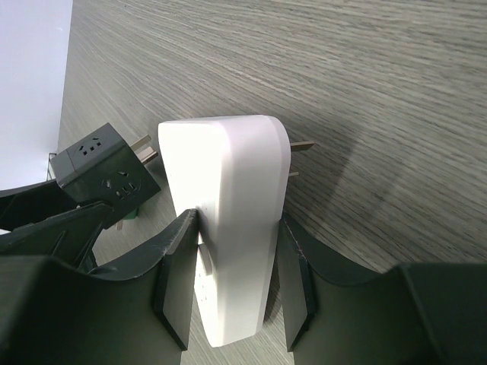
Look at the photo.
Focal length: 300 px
Give the black cube socket's coordinates in the camera frame, in cm, with axes x right, y up, z backward. -11.2, 1.0, -22.8
